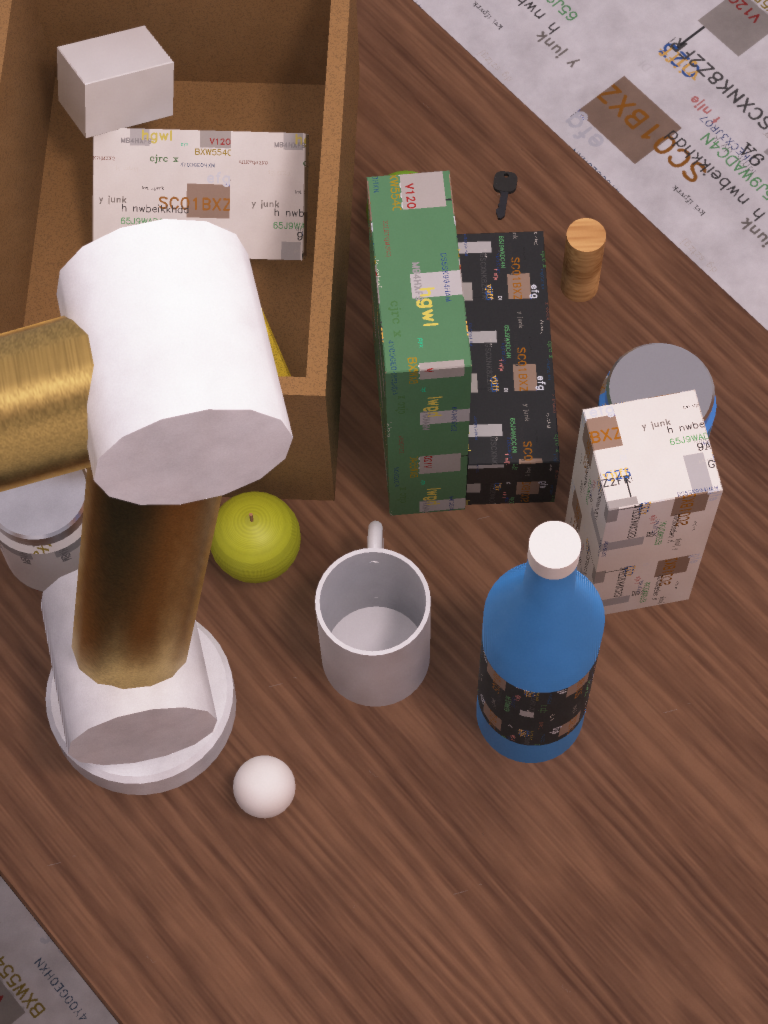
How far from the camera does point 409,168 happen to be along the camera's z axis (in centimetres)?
167.8

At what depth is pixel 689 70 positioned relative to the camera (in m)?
2.761

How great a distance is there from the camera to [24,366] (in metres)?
1.034

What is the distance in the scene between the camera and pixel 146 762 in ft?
4.745

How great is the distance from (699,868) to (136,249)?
65.0cm

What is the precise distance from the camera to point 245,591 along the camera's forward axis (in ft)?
5.032

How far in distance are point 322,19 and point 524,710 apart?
585 millimetres

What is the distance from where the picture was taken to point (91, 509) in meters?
1.171

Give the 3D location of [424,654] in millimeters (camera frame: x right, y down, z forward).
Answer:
(28, 98, 1461)

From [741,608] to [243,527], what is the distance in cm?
36.3

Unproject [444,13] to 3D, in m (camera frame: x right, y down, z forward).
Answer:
(0.080, -0.661, 2.804)

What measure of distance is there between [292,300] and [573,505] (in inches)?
11.54

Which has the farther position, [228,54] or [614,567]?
[228,54]

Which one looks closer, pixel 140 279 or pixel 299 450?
pixel 140 279

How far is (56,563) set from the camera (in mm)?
1481

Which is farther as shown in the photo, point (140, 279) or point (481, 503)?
point (481, 503)

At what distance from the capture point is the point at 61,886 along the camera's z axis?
1.448m
